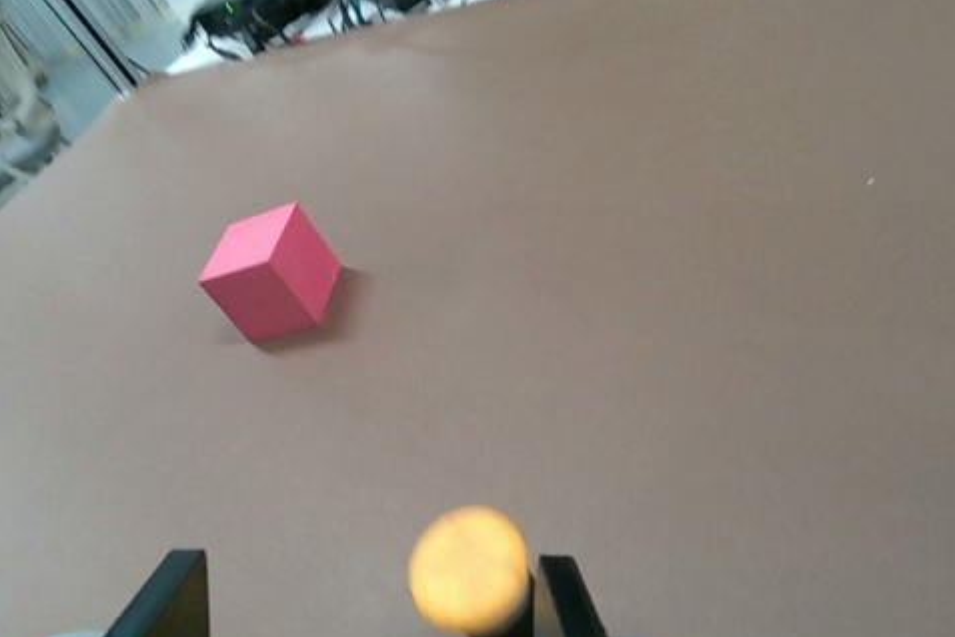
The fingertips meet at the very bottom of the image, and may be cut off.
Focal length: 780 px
- distance from fingertips to the red cube at pixel [273, 271]: 33.1 centimeters.
